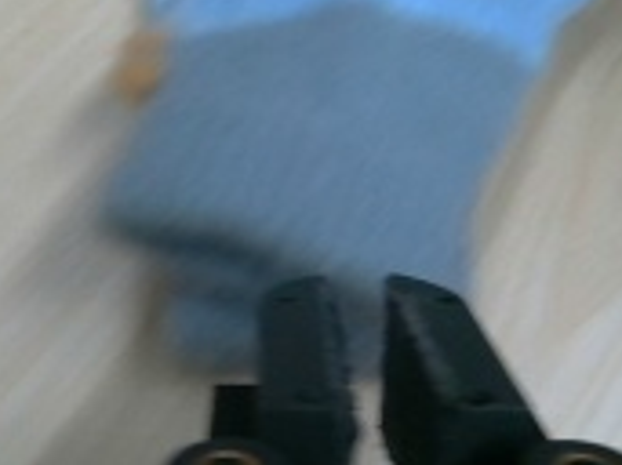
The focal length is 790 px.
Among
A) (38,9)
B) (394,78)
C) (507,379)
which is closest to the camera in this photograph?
(507,379)

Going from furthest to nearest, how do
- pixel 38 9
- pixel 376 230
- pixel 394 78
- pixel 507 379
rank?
pixel 38 9
pixel 394 78
pixel 376 230
pixel 507 379

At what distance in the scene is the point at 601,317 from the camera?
16.4 cm

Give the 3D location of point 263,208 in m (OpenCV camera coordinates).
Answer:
(-0.007, -0.003, 0.120)

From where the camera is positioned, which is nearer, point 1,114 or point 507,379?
point 507,379

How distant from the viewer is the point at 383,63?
5.93 inches

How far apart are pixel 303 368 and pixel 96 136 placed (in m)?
0.093

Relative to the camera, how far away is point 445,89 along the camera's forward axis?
15.5 cm

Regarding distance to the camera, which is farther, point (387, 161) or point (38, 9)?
point (38, 9)

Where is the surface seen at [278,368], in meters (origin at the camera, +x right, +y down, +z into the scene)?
(-0.004, 0.015, 0.085)

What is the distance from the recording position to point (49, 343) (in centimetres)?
14.1

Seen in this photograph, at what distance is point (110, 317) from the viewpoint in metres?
0.145

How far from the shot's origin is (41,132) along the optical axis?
15.8 centimetres

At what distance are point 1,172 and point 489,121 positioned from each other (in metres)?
0.096

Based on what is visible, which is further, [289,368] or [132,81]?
[132,81]

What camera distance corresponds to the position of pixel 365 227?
4.94 inches

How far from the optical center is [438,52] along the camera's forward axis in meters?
0.159

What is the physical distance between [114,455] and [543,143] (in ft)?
0.374

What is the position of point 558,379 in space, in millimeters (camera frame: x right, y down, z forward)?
(49, 30, 157)

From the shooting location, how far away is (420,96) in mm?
149

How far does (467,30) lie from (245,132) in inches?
2.38

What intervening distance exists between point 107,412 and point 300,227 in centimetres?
5.1

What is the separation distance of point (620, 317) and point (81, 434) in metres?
0.110
